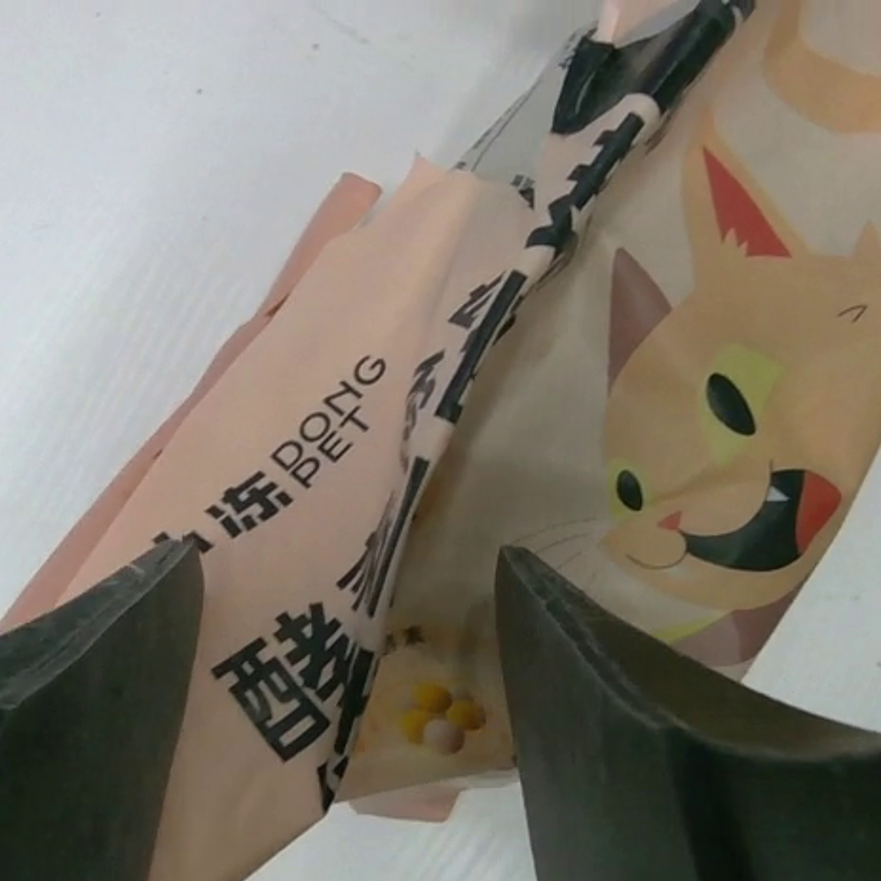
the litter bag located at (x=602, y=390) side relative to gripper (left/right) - right
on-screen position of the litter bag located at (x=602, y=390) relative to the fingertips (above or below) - above
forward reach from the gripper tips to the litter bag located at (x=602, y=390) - 2.6 cm
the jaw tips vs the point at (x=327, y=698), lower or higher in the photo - higher
